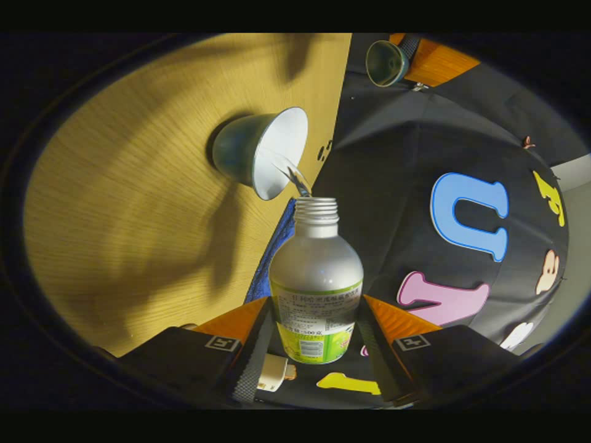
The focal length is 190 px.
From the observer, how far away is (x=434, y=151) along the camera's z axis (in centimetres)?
44.0

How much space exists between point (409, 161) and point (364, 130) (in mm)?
196

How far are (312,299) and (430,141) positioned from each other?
0.653m

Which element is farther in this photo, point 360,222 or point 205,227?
point 360,222

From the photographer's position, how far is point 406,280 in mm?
404

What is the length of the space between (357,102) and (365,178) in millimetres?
329

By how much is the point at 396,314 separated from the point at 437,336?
1.65 inches

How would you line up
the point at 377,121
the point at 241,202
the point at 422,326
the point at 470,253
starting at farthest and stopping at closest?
1. the point at 377,121
2. the point at 470,253
3. the point at 241,202
4. the point at 422,326

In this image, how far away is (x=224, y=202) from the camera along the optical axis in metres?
0.171

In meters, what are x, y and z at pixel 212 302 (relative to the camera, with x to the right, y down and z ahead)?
(-0.109, 0.112, 0.196)

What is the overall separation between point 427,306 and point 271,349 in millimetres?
481

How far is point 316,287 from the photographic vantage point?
0.334 ft

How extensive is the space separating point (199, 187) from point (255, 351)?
0.429 ft

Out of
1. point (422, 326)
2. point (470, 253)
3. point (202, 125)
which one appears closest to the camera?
point (422, 326)

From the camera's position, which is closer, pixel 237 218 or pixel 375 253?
pixel 237 218

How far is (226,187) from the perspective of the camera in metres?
0.165

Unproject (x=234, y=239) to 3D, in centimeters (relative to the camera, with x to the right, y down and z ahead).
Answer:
(-7.5, 2.3, 22.0)

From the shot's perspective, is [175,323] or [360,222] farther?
[360,222]

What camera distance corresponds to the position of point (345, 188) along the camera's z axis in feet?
1.836

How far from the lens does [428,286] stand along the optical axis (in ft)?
1.243

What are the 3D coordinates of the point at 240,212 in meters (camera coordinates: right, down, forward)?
(-0.064, -0.013, 0.211)

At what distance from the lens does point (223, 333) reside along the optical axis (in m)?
0.080

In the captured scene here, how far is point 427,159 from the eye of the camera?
18.43 inches
